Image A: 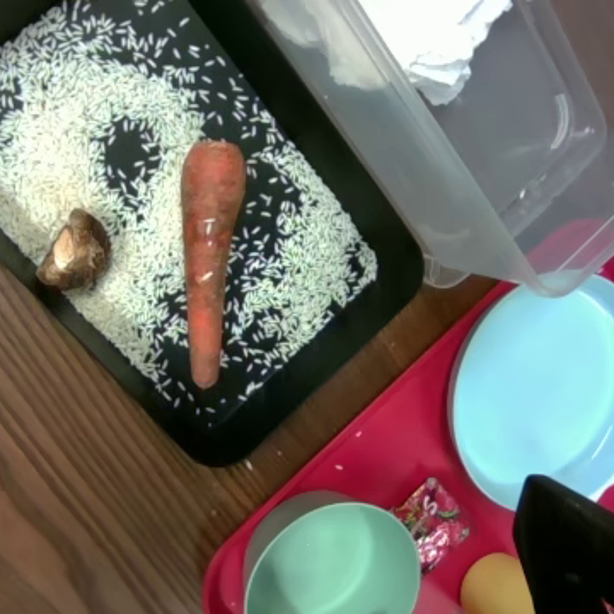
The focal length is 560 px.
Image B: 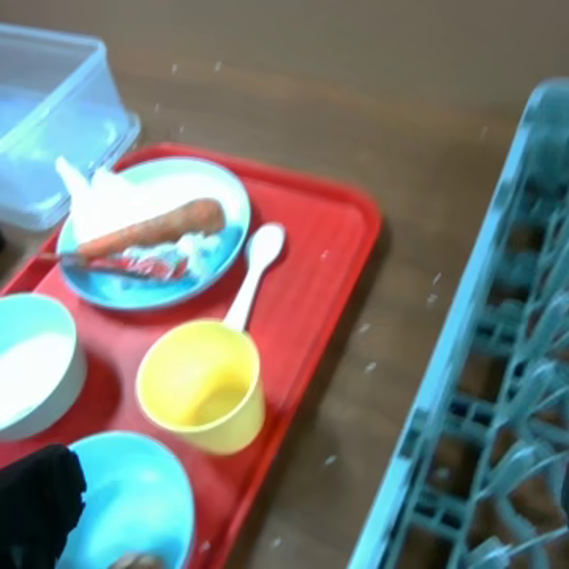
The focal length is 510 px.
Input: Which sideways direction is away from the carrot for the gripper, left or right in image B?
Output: right
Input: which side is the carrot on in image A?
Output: left
